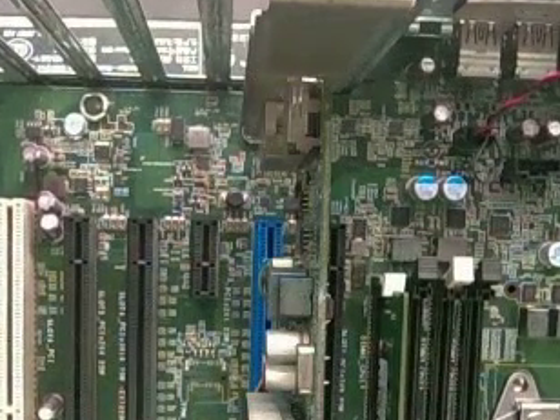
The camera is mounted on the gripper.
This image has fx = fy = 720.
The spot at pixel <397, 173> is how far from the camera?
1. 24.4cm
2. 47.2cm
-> 1.
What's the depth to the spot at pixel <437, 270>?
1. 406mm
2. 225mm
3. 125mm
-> 2.
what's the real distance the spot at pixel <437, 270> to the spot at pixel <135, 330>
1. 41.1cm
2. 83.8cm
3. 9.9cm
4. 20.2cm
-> 3.
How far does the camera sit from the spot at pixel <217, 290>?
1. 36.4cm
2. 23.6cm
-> 2.
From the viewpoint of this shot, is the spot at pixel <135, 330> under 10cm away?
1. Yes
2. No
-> 2.
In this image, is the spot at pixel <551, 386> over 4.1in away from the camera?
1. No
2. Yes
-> 2.
